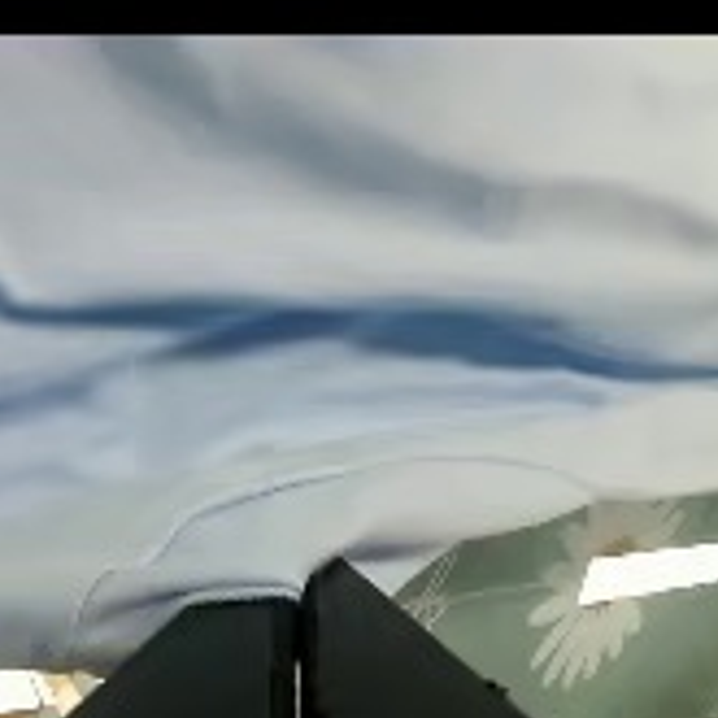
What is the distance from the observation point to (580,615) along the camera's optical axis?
19.88 inches

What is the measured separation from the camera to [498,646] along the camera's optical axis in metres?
0.464

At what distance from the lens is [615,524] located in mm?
501

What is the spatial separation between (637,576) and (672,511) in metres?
0.037

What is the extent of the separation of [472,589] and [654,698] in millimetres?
212

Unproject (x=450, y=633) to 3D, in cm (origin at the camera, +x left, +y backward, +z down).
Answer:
(-3.8, -43.4, 11.5)

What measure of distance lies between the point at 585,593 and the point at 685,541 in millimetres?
83

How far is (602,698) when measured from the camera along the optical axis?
54.5 centimetres

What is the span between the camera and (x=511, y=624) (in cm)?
46.6

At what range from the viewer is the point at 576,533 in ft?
1.574

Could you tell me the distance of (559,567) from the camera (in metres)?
0.479

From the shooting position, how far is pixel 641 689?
1.874 ft

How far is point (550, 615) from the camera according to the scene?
1.596 feet

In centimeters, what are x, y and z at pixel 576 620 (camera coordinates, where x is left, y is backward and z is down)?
(-10.5, -50.4, 12.6)

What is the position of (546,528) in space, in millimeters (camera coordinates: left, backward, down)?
(-82, -462, 75)
